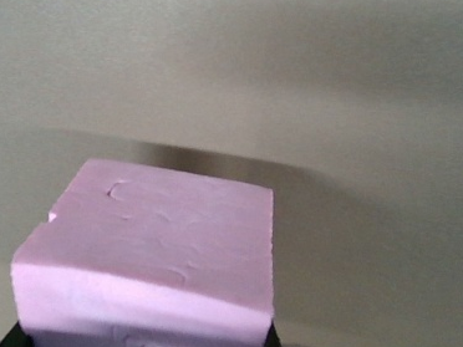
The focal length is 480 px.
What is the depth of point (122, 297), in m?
0.111
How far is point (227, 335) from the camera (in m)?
0.110
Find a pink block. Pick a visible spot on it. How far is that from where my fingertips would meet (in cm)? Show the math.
Where the fingertips would meet: at (150, 330), depth ≈ 16.4 cm
Pink block: at (144, 285), depth ≈ 10.9 cm
Forward = object depth - fingertip depth = 10.9 - 16.4 = -5.5 cm
Right of the fingertips ≈ 0.2 cm
Down from the fingertips ≈ -3.1 cm
Straight-line distance = √(forward² + right² + down²) = √((-5.5)² + 0.2² + (-3.1)²) = 6.3 cm
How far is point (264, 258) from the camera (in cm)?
12.2
